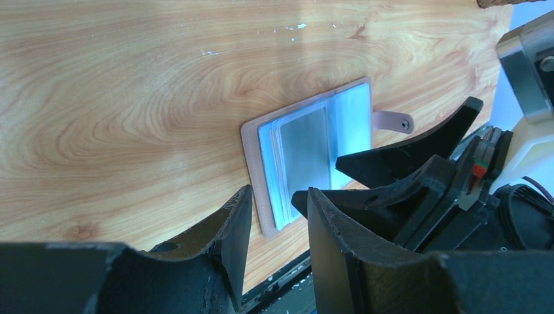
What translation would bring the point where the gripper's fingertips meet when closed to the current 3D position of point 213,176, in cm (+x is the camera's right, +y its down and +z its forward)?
(-4.6, -0.6, 4.6)

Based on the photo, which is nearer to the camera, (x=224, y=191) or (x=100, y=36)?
(x=100, y=36)

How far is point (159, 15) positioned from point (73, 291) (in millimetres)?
155

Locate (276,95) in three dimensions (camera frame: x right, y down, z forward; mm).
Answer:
(-4, -49, 214)

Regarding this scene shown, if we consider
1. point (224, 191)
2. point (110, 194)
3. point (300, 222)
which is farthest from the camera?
point (300, 222)

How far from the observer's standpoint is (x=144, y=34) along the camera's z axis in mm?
146

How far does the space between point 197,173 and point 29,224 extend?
87 millimetres

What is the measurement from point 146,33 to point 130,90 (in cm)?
3.1

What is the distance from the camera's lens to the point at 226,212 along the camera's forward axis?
104 millimetres

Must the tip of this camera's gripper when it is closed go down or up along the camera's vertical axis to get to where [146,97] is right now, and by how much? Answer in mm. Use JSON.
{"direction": "up", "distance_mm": 52}

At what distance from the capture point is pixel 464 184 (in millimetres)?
121

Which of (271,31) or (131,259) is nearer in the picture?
(131,259)

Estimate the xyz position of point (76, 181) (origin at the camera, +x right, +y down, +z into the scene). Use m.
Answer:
(-0.105, 0.011, 0.143)

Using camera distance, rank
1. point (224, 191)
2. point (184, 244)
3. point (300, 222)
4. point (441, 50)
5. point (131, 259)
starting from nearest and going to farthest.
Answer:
point (131, 259) < point (184, 244) < point (224, 191) < point (300, 222) < point (441, 50)

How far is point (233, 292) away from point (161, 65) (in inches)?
5.00

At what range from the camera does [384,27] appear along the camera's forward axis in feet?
0.929

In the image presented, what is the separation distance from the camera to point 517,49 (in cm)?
11.4

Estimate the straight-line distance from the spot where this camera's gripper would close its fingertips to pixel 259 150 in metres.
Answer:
0.070

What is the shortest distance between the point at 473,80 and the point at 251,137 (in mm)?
476

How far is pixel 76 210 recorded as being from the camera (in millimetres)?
146

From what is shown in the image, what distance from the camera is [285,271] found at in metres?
0.280

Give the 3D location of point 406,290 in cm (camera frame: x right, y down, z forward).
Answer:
(1.8, 1.9, 4.1)

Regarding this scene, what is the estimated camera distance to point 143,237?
173mm

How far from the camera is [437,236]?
0.148 metres

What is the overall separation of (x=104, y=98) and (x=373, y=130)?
256 millimetres

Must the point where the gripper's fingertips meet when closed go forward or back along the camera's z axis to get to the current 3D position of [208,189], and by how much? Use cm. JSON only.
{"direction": "forward", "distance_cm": 4.6}

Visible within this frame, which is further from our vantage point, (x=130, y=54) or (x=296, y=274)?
(x=296, y=274)
